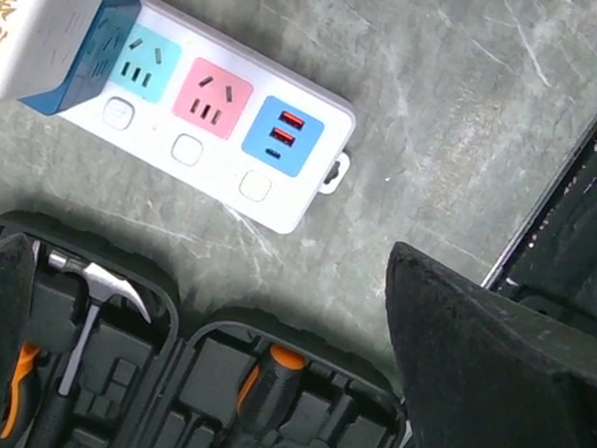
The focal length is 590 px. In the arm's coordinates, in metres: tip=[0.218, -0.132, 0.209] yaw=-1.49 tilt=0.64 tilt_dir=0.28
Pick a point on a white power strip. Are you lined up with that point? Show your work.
White power strip: at (244, 132)
Going straight down, the gripper lands at: (270, 130)
Gap right in the picture ≈ -0.013 m
Gap up in the picture ≈ -0.002 m
Picture right, in the arm's axes = (cos(yaw), sin(yaw)) = (cos(-1.49), sin(-1.49)) = (0.081, -0.997)
Picture up, in the arm's axes = (-sin(yaw), cos(yaw)) = (0.997, 0.081)
Move = gap right * picture right + gap up * picture up = -0.013 * (0.081, -0.997) + (-0.002) * (0.997, 0.081) = (-0.003, 0.013) m
New position = tip + move = (0.218, -0.132) + (-0.003, 0.013) = (0.215, -0.119) m
Distance to move = sqrt((-0.003)^2 + 0.013^2) = 0.013 m
Lined up (within 0.02 m)? 0.013 < 0.02, so yes
